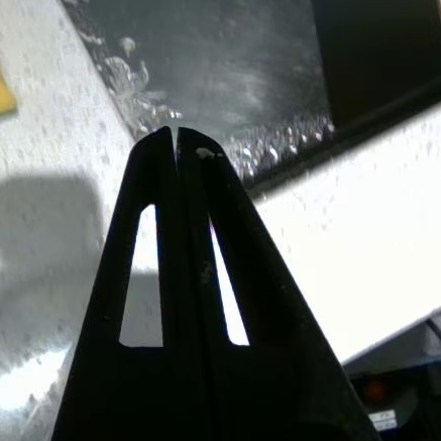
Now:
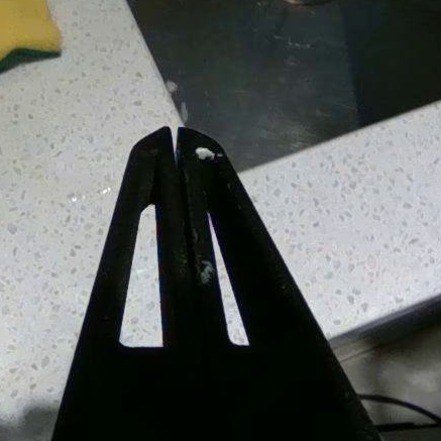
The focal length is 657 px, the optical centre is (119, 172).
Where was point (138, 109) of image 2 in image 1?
[106, 164]
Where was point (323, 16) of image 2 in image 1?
out of view
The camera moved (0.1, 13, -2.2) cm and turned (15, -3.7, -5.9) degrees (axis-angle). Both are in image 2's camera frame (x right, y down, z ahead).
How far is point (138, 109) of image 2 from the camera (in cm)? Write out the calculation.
In image 1: (106, 164)
Lens distortion: small
Corrected for the turn = (106, 164) rotated by (-15, 3.7, 5.9) degrees = (141, 340)
Shift in y = 340 - 109 = 231 px
Pixels from centre = 340 - 172 = 168 px
Depth = (focal length * move down - pixels from centre * move ahead) / shift = (657 * 13 - 168 * (-2.2)) / 231 = (8541 - (-369.6)) / 231 = 8910.6 / 231 = 38.6 cm
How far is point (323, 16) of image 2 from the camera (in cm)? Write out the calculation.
In image 1: out of view, so can't triangulate
Estimated depth: about 67.5 cm
